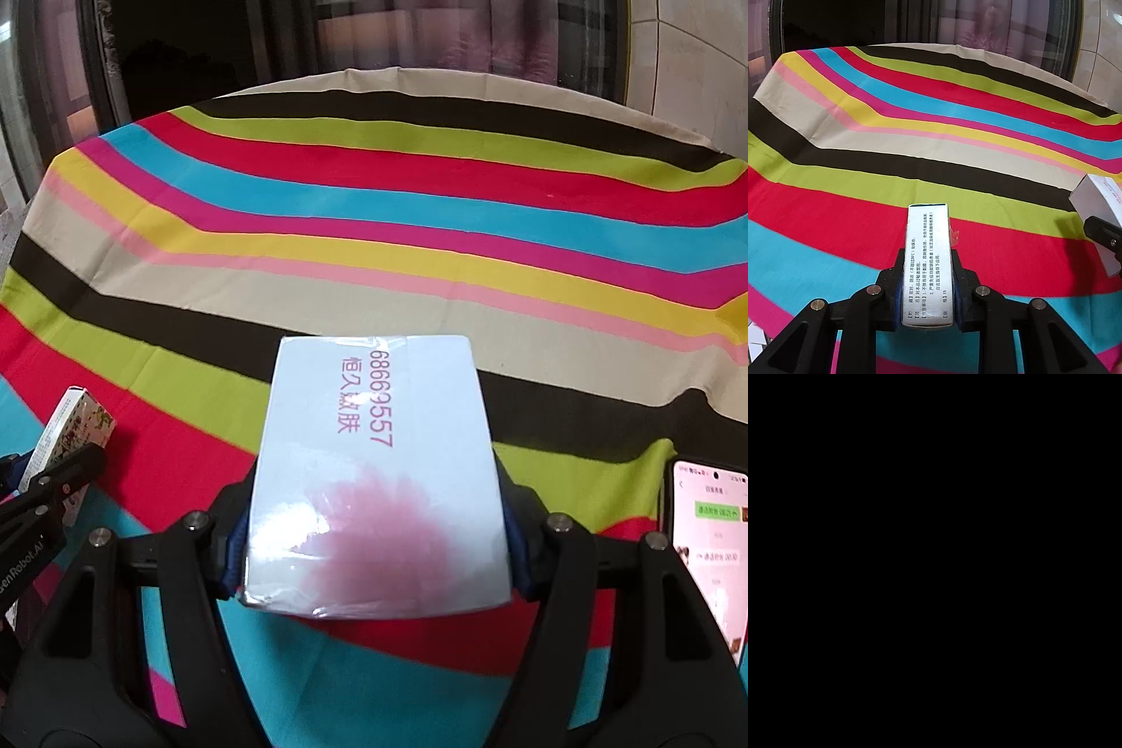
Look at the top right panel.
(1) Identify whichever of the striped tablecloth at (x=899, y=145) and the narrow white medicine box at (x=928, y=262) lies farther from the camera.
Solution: The striped tablecloth is farther.
